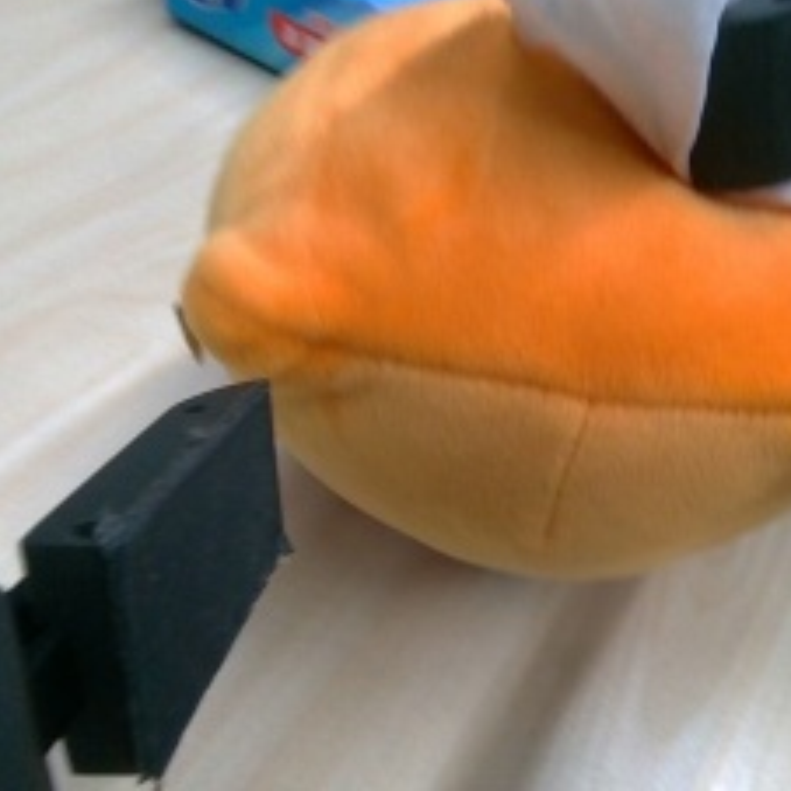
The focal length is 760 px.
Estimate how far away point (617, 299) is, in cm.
10.5
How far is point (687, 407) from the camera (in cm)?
10.7
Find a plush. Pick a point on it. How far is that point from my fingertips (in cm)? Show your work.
Where the fingertips would meet: at (575, 421), depth ≈ 11.4 cm
Plush: at (558, 372), depth ≈ 10.7 cm
Ahead = object depth − fingertip depth = 10.7 − 11.4 = -0.7 cm
Right of the fingertips ≈ -0.3 cm
Down from the fingertips ≈ -0.7 cm
Straight-line distance = √(ahead² + right² + down²) = √((-0.7)² + (-0.3)² + (-0.7)²) = 1.0 cm
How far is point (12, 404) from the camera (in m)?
0.184
